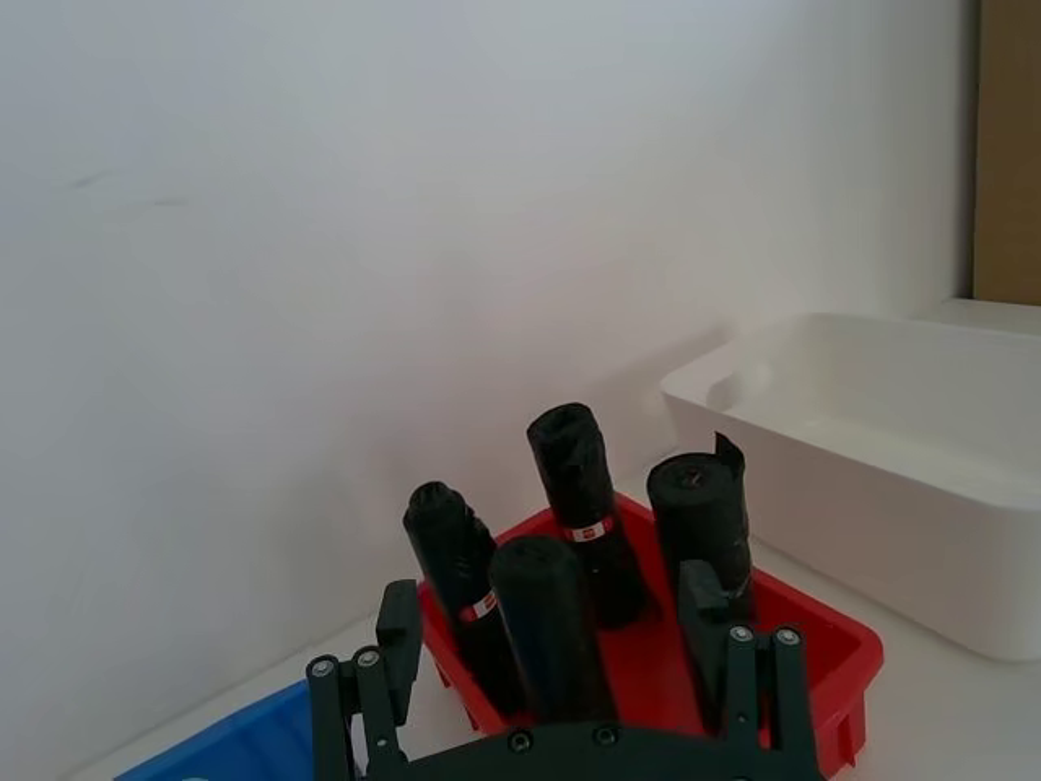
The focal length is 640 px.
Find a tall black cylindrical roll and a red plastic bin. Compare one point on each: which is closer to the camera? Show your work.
Tall black cylindrical roll: at (537, 573), depth ≈ 26.7 cm
Red plastic bin: at (644, 663), depth ≈ 41.3 cm
Depths: 26.7 < 41.3
Answer: tall black cylindrical roll
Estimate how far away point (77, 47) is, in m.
0.36
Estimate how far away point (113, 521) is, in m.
0.42
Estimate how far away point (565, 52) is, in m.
0.51
